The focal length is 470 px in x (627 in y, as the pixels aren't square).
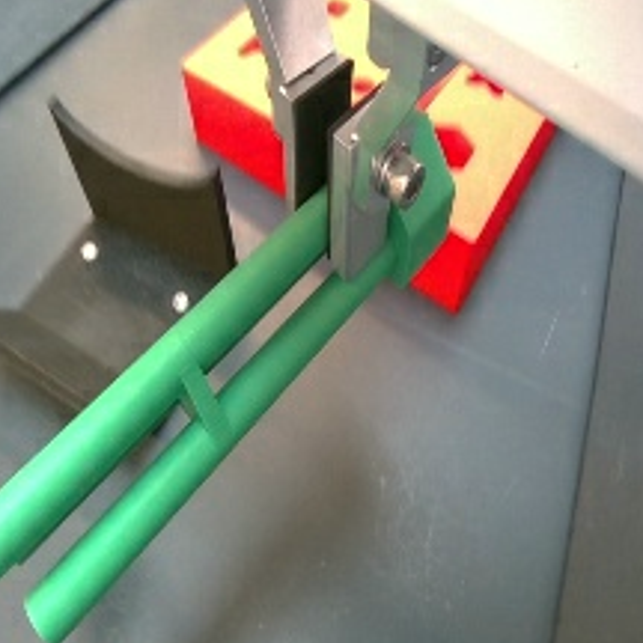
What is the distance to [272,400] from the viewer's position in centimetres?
15.9

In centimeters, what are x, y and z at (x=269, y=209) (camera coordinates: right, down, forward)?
(-3.7, -6.0, 33.1)

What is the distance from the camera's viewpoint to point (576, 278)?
296 mm

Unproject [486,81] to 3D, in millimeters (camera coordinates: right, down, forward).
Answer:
(110, -120, 310)

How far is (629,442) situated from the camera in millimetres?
220

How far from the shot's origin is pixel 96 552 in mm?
125

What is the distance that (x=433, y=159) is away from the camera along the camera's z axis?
0.526 ft

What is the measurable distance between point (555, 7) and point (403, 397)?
20.9 cm

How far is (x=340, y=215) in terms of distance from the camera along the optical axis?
14.4 centimetres

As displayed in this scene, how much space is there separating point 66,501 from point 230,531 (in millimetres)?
118

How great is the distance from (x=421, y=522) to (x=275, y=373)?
0.12 metres

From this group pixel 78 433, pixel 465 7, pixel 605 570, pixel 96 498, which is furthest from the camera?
pixel 96 498

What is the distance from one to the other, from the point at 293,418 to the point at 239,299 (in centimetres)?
11.8

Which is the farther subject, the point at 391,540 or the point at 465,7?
the point at 391,540

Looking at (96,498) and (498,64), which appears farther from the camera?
(96,498)

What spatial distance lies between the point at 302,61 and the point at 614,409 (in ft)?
0.67

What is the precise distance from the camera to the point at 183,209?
26.6 centimetres

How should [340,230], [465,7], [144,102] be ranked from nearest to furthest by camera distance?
[465,7] → [340,230] → [144,102]

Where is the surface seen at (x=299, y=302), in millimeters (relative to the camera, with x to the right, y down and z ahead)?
(-14, -9, 293)

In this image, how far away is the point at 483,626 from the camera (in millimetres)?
208

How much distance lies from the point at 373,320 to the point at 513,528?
114mm

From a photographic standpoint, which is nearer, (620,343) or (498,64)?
(498,64)

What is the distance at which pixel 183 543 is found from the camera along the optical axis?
0.744 ft
